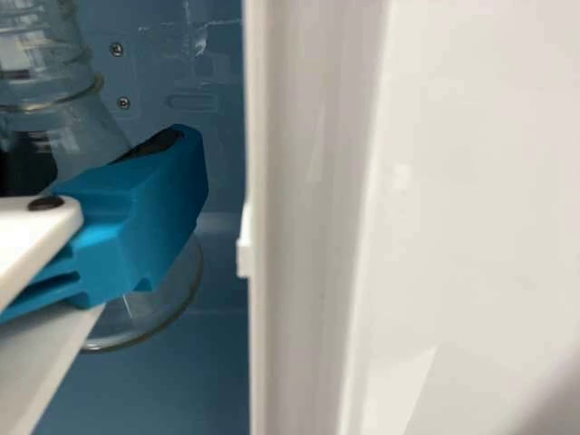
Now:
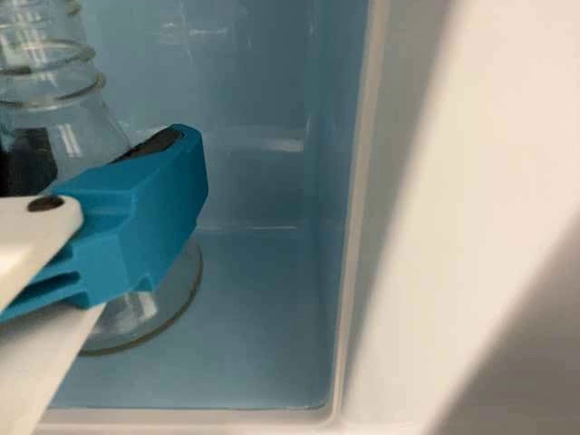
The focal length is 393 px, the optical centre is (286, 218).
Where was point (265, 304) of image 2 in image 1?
[213, 381]
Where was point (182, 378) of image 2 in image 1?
out of view
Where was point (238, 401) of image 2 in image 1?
out of view
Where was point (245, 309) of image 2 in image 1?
[196, 386]
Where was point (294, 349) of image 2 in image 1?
[233, 420]
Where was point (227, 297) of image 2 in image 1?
[182, 376]
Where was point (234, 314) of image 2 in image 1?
[186, 391]
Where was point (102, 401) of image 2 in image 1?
out of view
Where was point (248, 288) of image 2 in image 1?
[201, 367]
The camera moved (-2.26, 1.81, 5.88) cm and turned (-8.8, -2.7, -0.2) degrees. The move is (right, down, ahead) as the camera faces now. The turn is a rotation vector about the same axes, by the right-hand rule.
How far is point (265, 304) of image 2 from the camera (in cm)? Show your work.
Same point in image 1: (213, 381)
Lens distortion: small
Corrected for the turn = (213, 381) rotated by (8.8, 2.7, 0.2) degrees = (235, 313)
Parallax in x = 235 - 265 = -30 px
Pixels from centre = 235 - 286 = -51 px
Depth = (focal length × move right - pixels from centre × move ahead) / parallax = (393 × (-2.26) - (-51) × 5.88) / (-30) = (-888.18 - (-299.88)) / (-30) = -588.3 / (-30) = 19.6 cm
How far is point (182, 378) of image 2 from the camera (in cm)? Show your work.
Same point in image 1: out of view, so can't triangulate
Depth ≈ 16.7 cm
